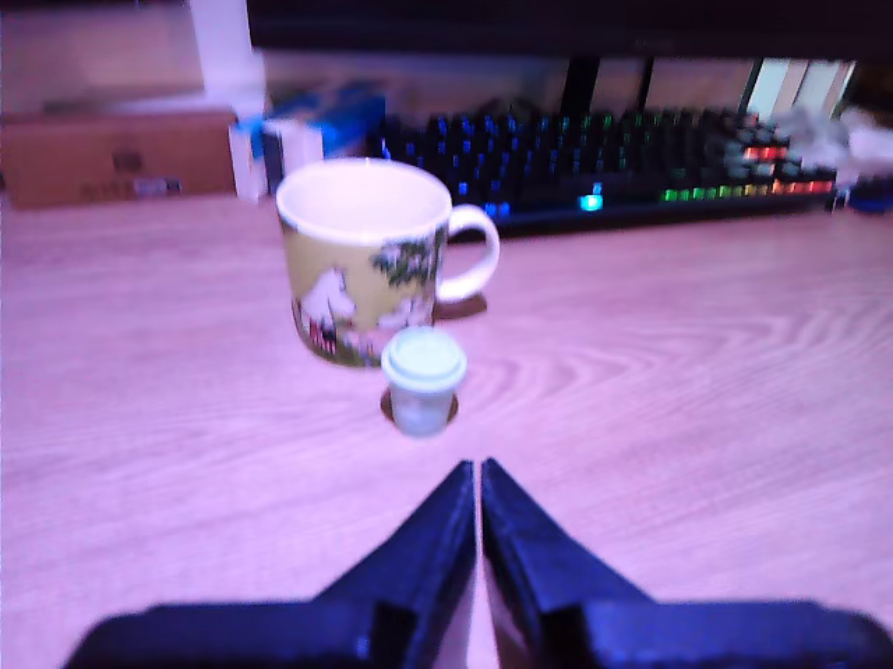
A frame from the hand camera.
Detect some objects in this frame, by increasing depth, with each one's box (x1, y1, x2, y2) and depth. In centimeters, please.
- miniature white cup: [381, 326, 467, 436], 26.3 cm
- moomin mug: [276, 159, 500, 367], 26.6 cm
- brown cardboard box: [3, 110, 236, 208], 40.2 cm
- blue and white box: [229, 91, 320, 202], 41.9 cm
- black backlit keyboard: [367, 109, 836, 231], 43.8 cm
- blue and white box: [261, 81, 385, 195], 45.3 cm
- black monitor: [247, 0, 893, 60], 46.5 cm

